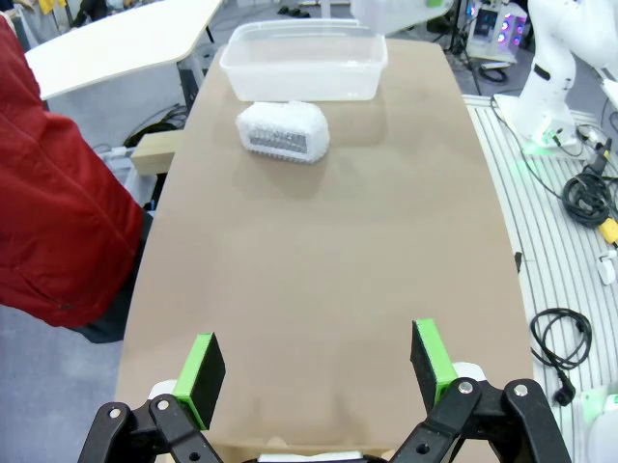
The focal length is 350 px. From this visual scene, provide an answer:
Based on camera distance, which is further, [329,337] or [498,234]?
[498,234]

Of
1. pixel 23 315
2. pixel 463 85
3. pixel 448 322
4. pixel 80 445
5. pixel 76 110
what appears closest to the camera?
pixel 448 322

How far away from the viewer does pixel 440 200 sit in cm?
55.7

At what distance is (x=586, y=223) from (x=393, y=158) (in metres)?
0.52

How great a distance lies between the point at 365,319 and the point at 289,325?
10.4 cm

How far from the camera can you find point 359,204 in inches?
22.00

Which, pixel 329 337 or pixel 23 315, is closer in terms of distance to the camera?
pixel 329 337

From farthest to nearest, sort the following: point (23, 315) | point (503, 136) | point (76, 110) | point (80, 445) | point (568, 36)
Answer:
point (76, 110) → point (23, 315) → point (80, 445) → point (503, 136) → point (568, 36)

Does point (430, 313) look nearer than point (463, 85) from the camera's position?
Yes

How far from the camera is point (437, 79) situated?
72.2 cm

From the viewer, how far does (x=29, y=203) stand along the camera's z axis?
1.385 ft

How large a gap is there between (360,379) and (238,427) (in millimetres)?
170

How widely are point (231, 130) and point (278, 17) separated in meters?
2.61

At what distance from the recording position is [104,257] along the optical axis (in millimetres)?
602

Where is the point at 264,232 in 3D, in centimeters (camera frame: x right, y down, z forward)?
(-7.3, -0.7, 53.9)

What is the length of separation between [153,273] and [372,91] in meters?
0.53

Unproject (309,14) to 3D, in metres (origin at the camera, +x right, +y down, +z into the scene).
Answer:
(-0.019, -1.910, 2.600)

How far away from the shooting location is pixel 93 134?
2.05 metres

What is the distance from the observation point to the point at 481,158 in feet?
1.97

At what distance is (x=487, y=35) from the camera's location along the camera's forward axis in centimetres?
214.3

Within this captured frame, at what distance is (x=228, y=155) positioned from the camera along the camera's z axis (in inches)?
24.66

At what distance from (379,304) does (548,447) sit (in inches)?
16.23

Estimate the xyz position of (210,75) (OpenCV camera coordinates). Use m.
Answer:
(-0.248, -0.395, 0.772)
